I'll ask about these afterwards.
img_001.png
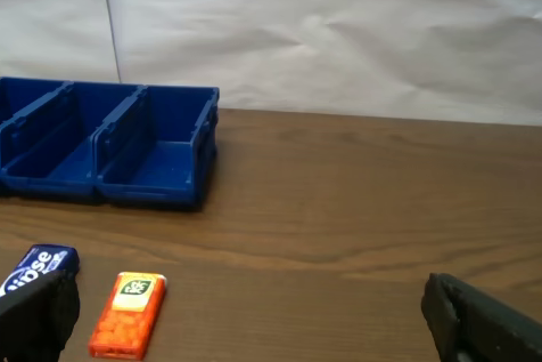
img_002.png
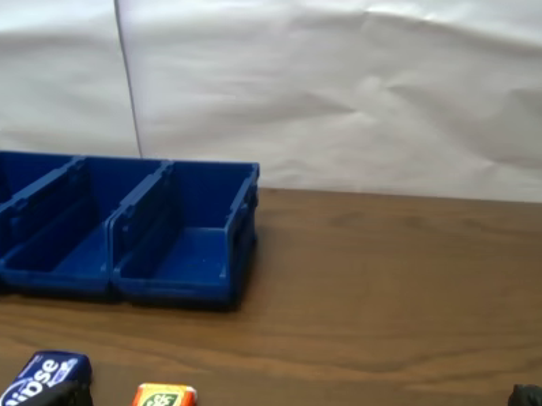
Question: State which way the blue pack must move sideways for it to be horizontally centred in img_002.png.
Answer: right

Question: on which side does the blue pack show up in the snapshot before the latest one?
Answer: left

